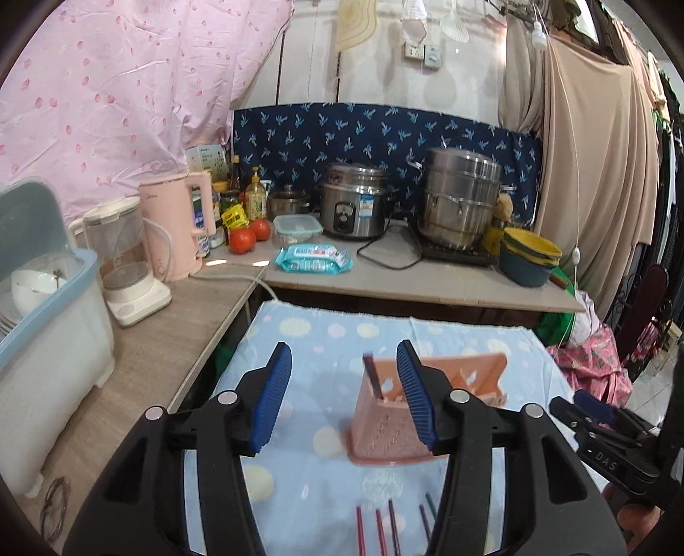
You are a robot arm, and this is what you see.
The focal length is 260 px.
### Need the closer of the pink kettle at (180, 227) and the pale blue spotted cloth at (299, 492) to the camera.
the pale blue spotted cloth

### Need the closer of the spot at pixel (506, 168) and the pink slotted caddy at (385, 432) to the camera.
the pink slotted caddy at (385, 432)

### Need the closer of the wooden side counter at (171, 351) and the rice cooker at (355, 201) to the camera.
the wooden side counter

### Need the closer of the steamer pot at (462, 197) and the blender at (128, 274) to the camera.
the blender

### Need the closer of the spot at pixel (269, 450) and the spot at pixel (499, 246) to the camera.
the spot at pixel (269, 450)

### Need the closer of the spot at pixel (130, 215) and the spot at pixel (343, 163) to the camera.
the spot at pixel (130, 215)

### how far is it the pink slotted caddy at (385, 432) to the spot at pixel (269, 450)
0.159 metres

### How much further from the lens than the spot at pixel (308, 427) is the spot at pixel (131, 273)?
0.084 metres

